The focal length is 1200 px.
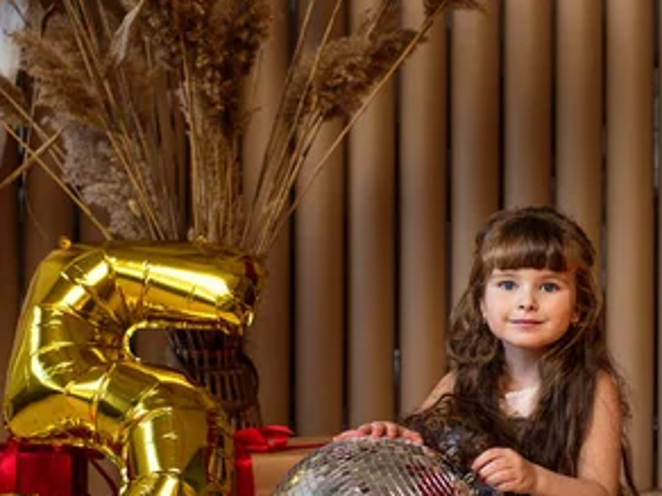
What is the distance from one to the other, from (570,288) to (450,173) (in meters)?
0.80

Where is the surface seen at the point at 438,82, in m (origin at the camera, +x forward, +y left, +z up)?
(2.33, -0.21, 0.32)

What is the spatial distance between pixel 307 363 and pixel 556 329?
82 centimetres

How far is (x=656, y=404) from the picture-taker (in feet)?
7.79

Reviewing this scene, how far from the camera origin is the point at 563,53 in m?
2.35

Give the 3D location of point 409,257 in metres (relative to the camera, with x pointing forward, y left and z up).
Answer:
(2.33, -0.15, -0.02)

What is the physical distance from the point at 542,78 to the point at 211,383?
0.93 meters

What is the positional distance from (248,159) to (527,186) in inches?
21.4

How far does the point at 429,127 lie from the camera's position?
233 cm

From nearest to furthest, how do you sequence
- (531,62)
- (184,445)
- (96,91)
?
(184,445) < (96,91) < (531,62)

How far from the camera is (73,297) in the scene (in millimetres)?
1698

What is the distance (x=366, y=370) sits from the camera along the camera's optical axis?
2.33 m

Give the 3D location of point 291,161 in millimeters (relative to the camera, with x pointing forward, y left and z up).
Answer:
(2001, 65, 142)

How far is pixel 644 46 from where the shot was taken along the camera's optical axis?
2.33 metres

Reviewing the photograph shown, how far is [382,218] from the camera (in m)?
2.34

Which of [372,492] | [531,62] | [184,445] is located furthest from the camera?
[531,62]

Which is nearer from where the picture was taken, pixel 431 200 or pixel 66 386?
pixel 66 386

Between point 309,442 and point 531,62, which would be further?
point 531,62

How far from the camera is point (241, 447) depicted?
68.9 inches

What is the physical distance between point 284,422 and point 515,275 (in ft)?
2.90

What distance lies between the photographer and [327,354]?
2.32 meters

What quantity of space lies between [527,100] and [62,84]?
941 millimetres
